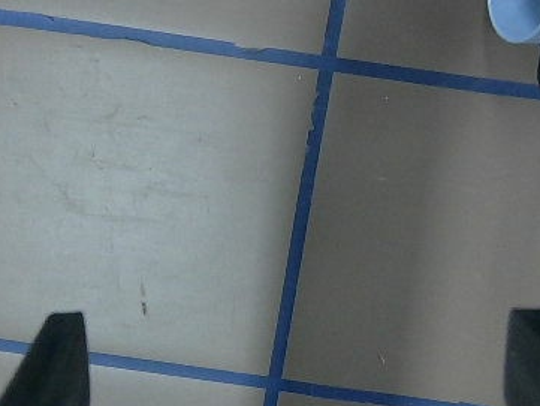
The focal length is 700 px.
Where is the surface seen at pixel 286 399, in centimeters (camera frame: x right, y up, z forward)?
(1.2, -14.5, 53.2)

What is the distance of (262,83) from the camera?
0.47 metres

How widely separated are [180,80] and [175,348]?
7.73 inches

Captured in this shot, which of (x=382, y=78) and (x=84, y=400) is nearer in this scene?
(x=84, y=400)

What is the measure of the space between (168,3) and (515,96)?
0.793 feet

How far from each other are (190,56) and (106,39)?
2.27 inches

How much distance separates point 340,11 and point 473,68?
0.320 ft

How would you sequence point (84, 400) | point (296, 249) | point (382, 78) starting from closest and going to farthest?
point (84, 400), point (382, 78), point (296, 249)

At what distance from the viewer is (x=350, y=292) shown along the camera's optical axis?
0.51m

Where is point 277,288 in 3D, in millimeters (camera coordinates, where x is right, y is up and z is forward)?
(5, -61, 509)

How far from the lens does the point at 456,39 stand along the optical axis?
464 mm

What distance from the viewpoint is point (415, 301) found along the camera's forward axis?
1.681 feet

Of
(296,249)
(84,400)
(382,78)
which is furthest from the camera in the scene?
(296,249)

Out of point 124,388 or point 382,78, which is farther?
point 124,388

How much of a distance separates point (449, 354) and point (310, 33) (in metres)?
0.25

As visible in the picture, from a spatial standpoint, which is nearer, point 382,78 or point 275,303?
point 382,78

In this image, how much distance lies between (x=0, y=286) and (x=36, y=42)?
0.18m

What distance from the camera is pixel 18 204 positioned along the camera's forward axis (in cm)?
49.1

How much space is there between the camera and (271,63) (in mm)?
467

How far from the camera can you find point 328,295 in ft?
1.68

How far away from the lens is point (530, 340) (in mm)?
135

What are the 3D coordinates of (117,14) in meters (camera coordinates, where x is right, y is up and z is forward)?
(-0.102, 0.126, 0.458)

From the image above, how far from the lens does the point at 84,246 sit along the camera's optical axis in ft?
1.64
